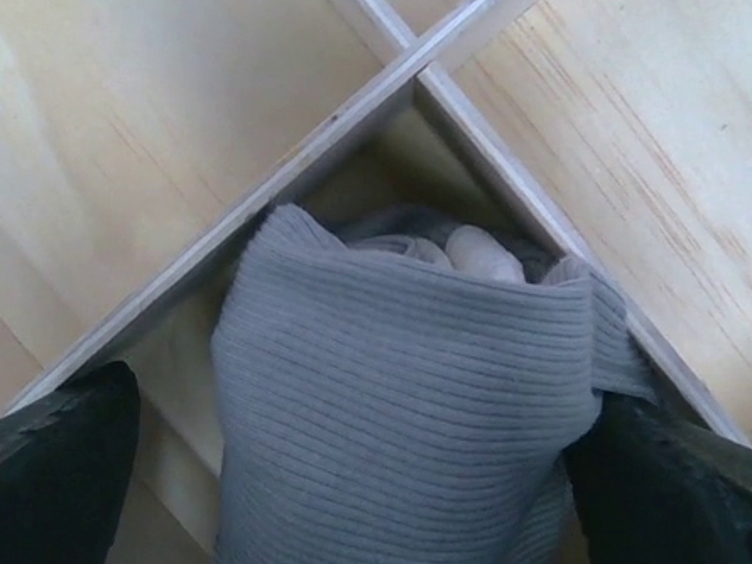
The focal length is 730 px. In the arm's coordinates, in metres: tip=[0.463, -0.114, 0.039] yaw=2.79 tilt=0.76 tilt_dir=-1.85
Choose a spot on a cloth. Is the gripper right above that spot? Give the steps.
Cloth: at (413, 374)
Where the gripper would land: (345, 384)
Error right in the picture ~ 0.014 m
Error up in the picture ~ 0.011 m
Picture right, in the arm's axes = (cos(yaw), sin(yaw)) = (cos(2.79), sin(2.79)) = (-0.939, 0.344)
Picture up, in the arm's axes = (-sin(yaw), cos(yaw)) = (-0.344, -0.939)
Move = error right * picture right + error up * picture up = 0.014 * (-0.939, 0.344) + 0.011 * (-0.344, -0.939) = (-0.017, -0.006) m
Goal = tip + move = (0.463, -0.114) + (-0.017, -0.006) = (0.446, -0.120) m
Length of the move = sqrt((-0.017)**2 + (-0.006)**2) = 0.018 m
Lined up (within 0.02 m)? 0.018 < 0.02, so yes
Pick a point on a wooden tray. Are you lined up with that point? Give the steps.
Wooden tray: at (4, 83)
Where the gripper would land: (345, 384)
Error right in the picture ~ -0.077 m
Error up in the picture ~ 0.064 m
Picture right, in the arm's axes = (cos(yaw), sin(yaw)) = (cos(2.79), sin(2.79)) = (-0.939, 0.344)
Picture up, in the arm's axes = (-sin(yaw), cos(yaw)) = (-0.344, -0.939)
Move = error right * picture right + error up * picture up = -0.077 * (-0.939, 0.344) + 0.064 * (-0.344, -0.939) = (0.050, -0.087) m
Goal = tip + move = (0.463, -0.114) + (0.050, -0.087) = (0.513, -0.201) m
Length of the move = sqrt(0.050**2 + (-0.087)**2) = 0.100 m
Lined up (within 0.02 m)? 0.100 >= 0.02, so no
